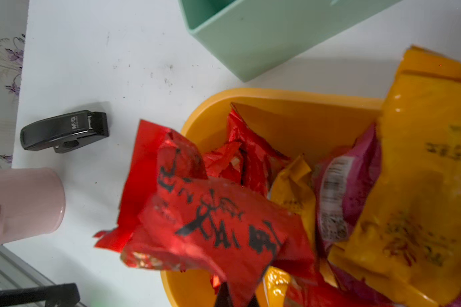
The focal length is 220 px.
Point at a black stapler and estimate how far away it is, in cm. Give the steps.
Pixel: (65, 132)
Opposite edges: (21, 144), (107, 122)
Apparent size = √((107 - 21)² + (144 - 122)²) = 89 px
Physical size ≈ 11.1 cm
Distance = focal length · physical size / apparent size = 220 · 11.1 / 89 = 27.4 cm
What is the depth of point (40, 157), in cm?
33.6
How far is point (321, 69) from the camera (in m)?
0.19
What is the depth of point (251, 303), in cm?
7.8
